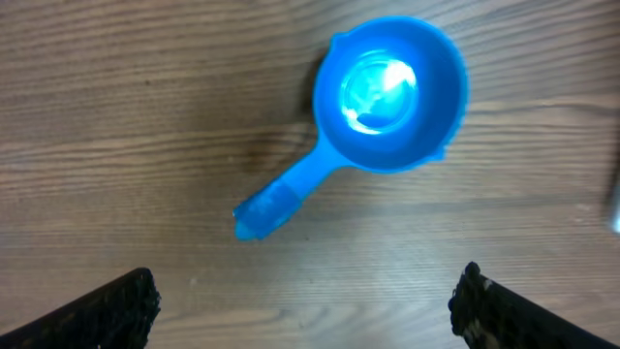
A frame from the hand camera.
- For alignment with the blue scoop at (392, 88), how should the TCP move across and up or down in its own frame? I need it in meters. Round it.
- right: 0.06m and up: 0.03m
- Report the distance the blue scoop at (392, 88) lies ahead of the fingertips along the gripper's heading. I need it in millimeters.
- 153mm
